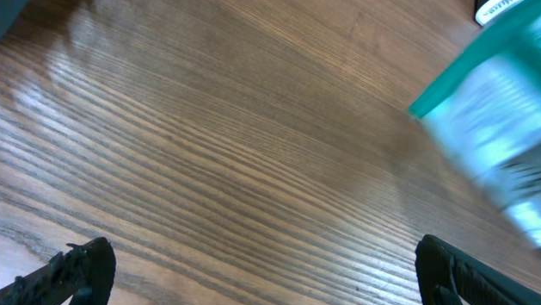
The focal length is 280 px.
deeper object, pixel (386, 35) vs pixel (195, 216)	pixel (386, 35)
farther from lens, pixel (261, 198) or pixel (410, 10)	pixel (410, 10)
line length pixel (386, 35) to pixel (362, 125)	135 millimetres
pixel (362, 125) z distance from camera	294 millimetres
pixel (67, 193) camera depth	186 millimetres
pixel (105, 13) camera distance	223 millimetres
